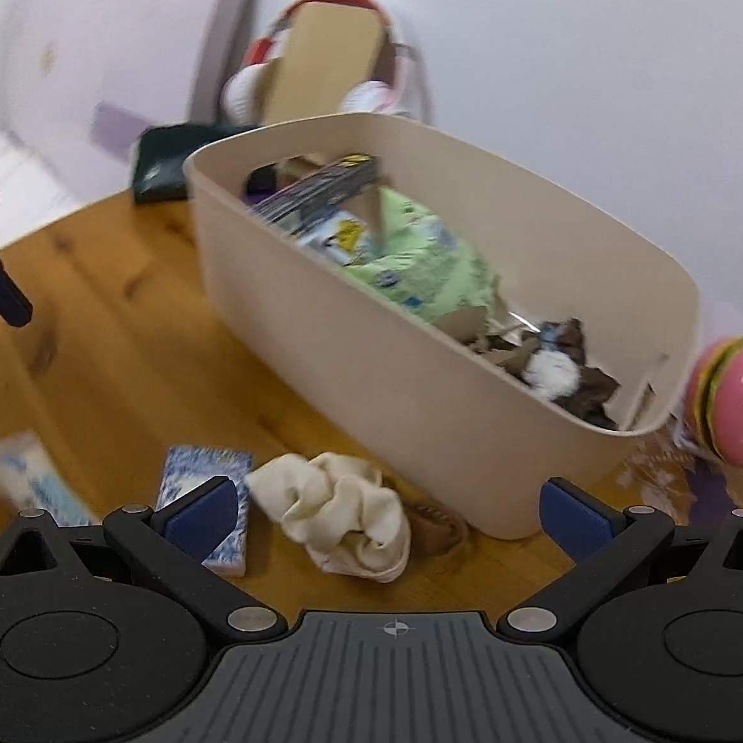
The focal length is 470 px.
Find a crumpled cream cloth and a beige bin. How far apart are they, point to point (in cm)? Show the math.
Crumpled cream cloth: at (342, 517), depth ≈ 19.9 cm
Beige bin: at (431, 384), depth ≈ 19.4 cm
Offset in the image plane ≈ 7.0 cm
Depth offset = 19.9 − 19.4 = 0.5 cm
Straight-line distance = √(offset in the image plane² + depth offset²) = √(7.0² + 0.5²) = 7.0 cm
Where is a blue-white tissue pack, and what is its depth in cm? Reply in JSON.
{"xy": [205, 462], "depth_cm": 22.8}
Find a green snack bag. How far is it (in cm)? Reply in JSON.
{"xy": [424, 263], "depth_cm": 27.6}
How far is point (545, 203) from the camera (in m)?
0.322
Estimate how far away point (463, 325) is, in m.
0.272
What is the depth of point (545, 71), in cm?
34.9
